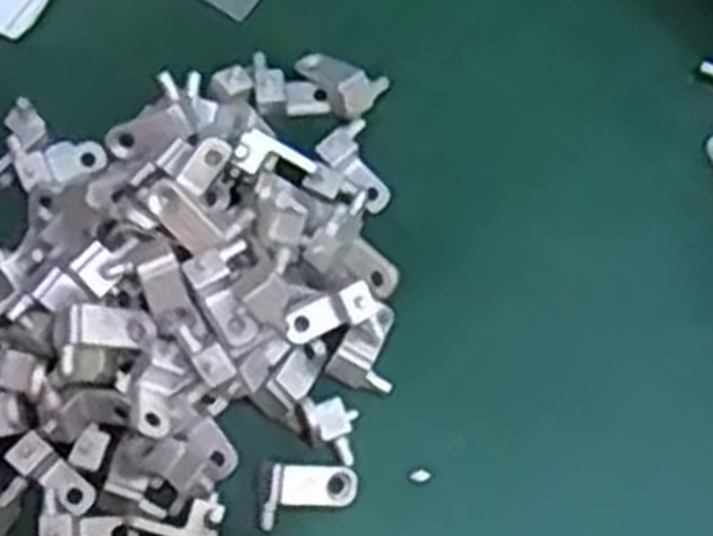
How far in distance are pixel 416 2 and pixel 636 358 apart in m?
0.12

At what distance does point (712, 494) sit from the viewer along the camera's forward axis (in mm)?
310

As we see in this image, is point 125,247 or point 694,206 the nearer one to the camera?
point 125,247

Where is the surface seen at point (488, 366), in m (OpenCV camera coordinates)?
(0.035, 0.026, 0.315)

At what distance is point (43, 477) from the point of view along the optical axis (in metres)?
0.30

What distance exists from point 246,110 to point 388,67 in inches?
1.85

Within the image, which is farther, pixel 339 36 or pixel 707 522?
pixel 339 36

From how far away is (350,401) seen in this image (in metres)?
0.31

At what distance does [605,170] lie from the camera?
336mm

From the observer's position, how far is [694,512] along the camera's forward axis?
308 mm

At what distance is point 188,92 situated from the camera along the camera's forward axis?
1.087ft

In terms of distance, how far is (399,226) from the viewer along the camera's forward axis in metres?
0.33

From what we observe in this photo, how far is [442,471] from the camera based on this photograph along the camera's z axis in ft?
1.01

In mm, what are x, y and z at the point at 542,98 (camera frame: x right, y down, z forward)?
(53, -49, 346)

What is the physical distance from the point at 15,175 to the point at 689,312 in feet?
0.61

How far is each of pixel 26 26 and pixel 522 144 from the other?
146mm

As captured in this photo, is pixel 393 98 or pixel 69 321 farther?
pixel 393 98

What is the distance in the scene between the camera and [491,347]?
31.6 cm

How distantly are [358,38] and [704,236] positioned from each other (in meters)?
0.11

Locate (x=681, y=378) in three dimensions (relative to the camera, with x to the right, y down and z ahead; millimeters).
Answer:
(87, 29, 318)
